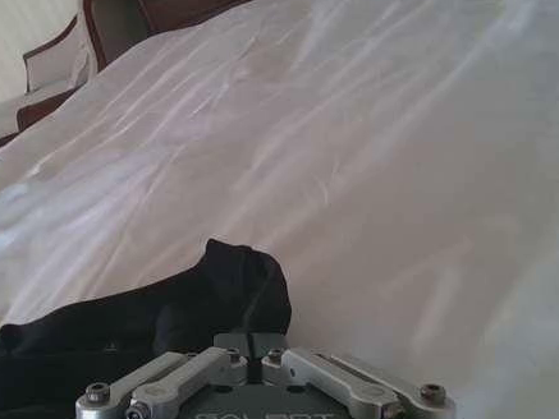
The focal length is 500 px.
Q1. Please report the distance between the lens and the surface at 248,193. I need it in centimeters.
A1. 42.1 centimeters.

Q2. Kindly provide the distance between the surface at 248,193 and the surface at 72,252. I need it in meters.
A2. 0.179 meters.

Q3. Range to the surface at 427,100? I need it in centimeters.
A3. 45.1 centimeters.

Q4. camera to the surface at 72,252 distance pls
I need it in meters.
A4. 0.452 meters.

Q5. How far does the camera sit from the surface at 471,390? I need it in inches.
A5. 8.6 inches.

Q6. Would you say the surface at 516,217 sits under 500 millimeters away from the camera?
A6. Yes.

